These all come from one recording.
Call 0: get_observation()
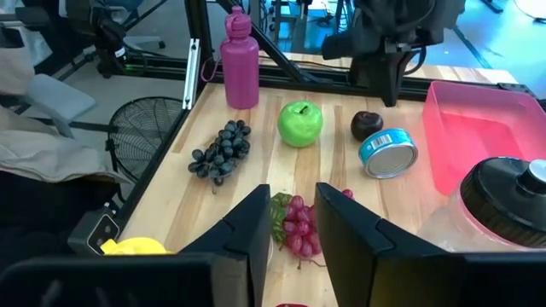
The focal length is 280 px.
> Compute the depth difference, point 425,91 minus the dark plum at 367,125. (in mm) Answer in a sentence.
Point 425,91 is farther from the camera than the dark plum at 367,125 by 136 mm.
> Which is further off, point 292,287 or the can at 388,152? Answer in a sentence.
Given point 292,287 and the can at 388,152, the farther one from the lens is the can at 388,152.
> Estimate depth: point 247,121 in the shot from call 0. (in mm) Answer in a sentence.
The depth of point 247,121 in the shot from call 0 is 565 mm.
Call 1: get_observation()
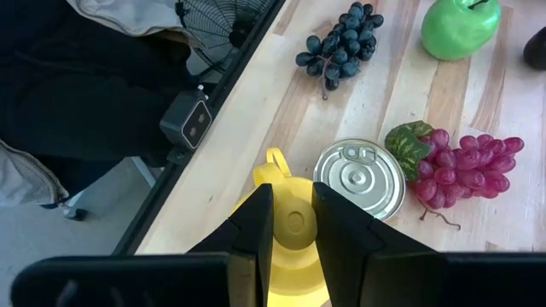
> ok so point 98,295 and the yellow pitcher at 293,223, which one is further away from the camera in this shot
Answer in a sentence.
Comparing the yellow pitcher at 293,223 and point 98,295, the more distant object is the yellow pitcher at 293,223.
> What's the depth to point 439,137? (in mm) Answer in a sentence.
From where the picture was taken, point 439,137 is about 281 mm away.
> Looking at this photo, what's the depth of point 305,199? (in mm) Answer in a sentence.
Along the camera's viewing axis, point 305,199 is 103 mm out.
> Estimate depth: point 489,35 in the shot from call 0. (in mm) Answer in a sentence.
The distance from the camera to point 489,35 in the shot from call 0 comes out to 3021 mm.
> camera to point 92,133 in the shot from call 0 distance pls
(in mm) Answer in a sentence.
Point 92,133 in the shot from call 0 sits 1767 mm from the camera.
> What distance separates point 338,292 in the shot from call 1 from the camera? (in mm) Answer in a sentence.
The depth of point 338,292 in the shot from call 1 is 78 mm.
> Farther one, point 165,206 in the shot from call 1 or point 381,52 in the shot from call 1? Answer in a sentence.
Between point 381,52 in the shot from call 1 and point 165,206 in the shot from call 1, the one that lies farther from the camera is point 381,52 in the shot from call 1.
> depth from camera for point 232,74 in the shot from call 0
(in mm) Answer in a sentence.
The distance from the camera to point 232,74 in the shot from call 0 is 538 mm.
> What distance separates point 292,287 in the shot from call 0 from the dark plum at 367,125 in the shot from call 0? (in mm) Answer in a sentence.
In the real scene, point 292,287 in the shot from call 0 and the dark plum at 367,125 in the shot from call 0 are separated by 302 mm, point to point.
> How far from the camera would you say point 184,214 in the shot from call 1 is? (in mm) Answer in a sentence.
The estimated depth of point 184,214 in the shot from call 1 from the camera is 288 mm.
